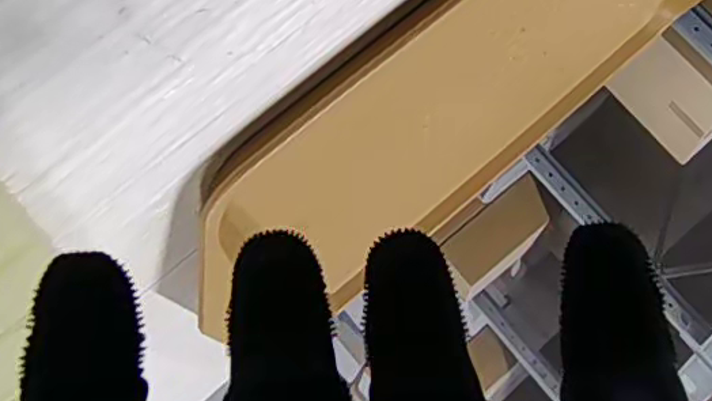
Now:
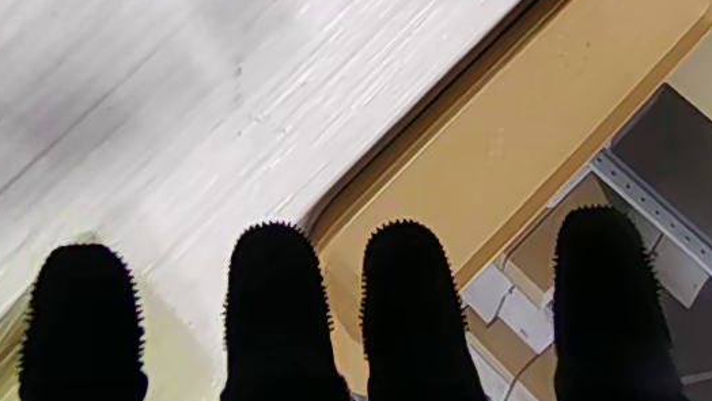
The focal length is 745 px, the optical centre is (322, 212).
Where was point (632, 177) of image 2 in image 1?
[567, 179]
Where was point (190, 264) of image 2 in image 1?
[71, 192]
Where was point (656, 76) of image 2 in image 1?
[597, 78]
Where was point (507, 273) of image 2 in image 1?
hidden
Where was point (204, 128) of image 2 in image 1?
[86, 38]
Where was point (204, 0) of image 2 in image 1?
out of view
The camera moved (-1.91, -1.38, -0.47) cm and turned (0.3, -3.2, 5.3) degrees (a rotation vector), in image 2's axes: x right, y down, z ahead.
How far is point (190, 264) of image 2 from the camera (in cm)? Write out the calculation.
Match in image 1: (71, 192)
Lens distortion: small
Corrected for the turn = (71, 192) rotated by (-0.3, 3.2, -5.3) degrees = (116, 217)
Shift in x = 116 − 190 = -74 px
Pixels from centre = 116 − 322 = -206 px
Depth = (focal length × move right − pixels from centre × move ahead) ÷ shift = (745 × (-1.91) − (-206) × (-0.47)) ÷ (-74) = (-1422.95 − 96.82) ÷ (-74) = -1519.77 ÷ (-74) = 20.5 cm
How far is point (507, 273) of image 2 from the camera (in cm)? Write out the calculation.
Match in image 1: hidden, so can't triangulate
Depth by eye ≈ 50.8 cm
